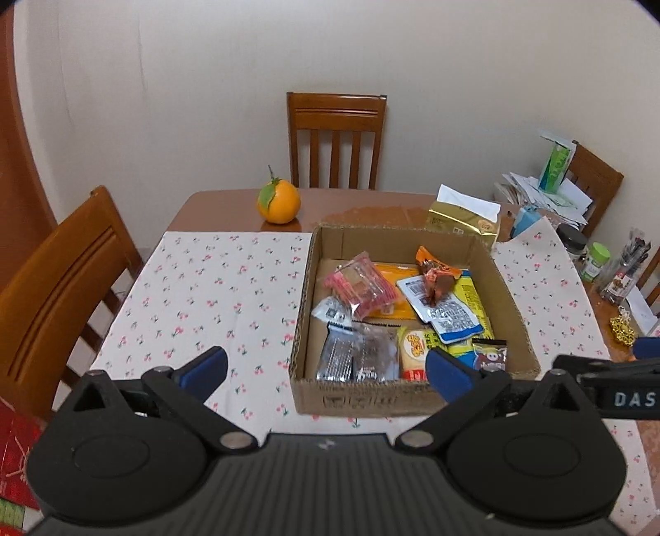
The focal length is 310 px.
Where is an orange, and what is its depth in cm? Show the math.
Position in the image: (279, 202)
Endpoints: (271, 224), (286, 180)
Span in pixels = √((286 - 271)² + (224 - 180)²) = 46 px
Actual span ≈ 8.4 cm
Depth = focal length × actual span / span in pixels = 310 × 8.4 / 46 = 56.6 cm
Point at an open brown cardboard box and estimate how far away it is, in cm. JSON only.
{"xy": [371, 398], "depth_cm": 26.4}
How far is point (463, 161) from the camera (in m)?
1.24
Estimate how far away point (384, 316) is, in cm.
37.4
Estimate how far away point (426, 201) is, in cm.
65.2
